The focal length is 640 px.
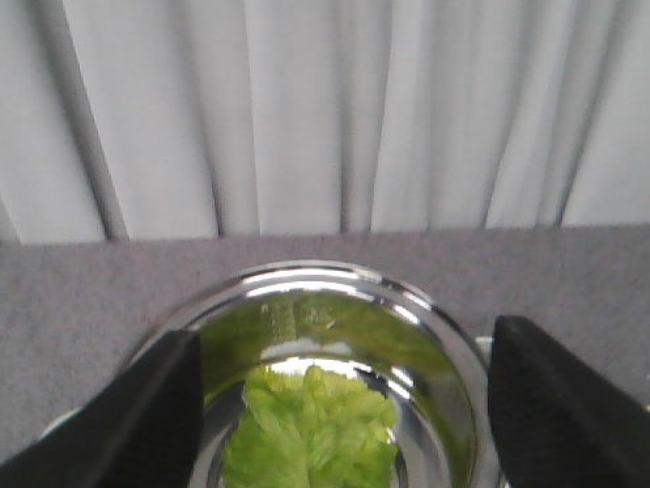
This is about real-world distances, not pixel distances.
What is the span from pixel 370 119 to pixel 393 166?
0.178 ft

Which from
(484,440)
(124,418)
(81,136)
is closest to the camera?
(124,418)

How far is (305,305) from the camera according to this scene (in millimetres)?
462

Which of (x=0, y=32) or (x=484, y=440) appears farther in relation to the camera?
(x=0, y=32)

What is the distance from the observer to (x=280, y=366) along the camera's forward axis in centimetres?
47.7

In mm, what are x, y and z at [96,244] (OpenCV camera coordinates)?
(-243, -1, 701)

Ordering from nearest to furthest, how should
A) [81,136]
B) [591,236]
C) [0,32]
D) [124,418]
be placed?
[124,418] → [0,32] → [81,136] → [591,236]

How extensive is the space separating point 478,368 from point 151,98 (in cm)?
38.2

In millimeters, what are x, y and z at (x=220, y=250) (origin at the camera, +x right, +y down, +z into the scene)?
(-109, 7, 683)

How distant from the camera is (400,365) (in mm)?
456

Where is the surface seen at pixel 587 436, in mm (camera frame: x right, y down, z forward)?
(32, 24, 81)

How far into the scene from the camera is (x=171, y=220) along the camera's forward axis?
2.250 ft

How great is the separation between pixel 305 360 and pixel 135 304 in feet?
0.744

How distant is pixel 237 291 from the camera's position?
44.8 cm

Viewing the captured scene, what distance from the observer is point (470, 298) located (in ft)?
2.083

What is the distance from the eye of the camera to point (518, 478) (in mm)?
108

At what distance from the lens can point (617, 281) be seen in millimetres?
647

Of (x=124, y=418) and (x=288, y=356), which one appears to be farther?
(x=288, y=356)

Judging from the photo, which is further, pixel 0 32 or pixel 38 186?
pixel 38 186

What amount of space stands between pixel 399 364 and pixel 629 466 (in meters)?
0.389

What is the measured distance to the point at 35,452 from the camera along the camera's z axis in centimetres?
8.0

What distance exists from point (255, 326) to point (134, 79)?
10.52 inches

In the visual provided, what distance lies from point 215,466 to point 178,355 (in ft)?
1.156
